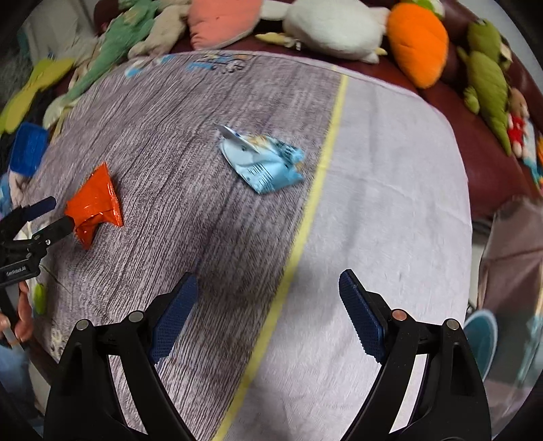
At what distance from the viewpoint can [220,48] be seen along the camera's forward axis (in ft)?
1.562

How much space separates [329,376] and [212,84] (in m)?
0.438

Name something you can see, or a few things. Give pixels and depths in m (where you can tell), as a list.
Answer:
- dark-red sofa [482,159]
- blanket [390,203]: 0.213 m
- light-blue wrapper [264,159]: 0.202 m

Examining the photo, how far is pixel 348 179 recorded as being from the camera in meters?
0.224

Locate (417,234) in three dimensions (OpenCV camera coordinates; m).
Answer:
(0.175, 0.019, 0.199)

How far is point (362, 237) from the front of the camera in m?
0.201

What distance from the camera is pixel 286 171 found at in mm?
203

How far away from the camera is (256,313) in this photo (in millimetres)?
181

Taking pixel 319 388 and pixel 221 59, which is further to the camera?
pixel 221 59

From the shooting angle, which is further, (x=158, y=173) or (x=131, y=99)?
(x=131, y=99)

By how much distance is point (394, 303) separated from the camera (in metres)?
0.176

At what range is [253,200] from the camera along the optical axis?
22.1 cm

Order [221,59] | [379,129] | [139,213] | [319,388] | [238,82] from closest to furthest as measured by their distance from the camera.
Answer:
[319,388], [139,213], [379,129], [238,82], [221,59]

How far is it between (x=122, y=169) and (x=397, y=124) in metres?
0.422

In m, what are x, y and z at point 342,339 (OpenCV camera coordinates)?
(0.071, 0.116, 0.168)

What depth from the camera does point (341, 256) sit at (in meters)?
0.196

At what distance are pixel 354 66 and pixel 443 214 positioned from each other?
1.364 ft

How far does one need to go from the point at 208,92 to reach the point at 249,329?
342mm
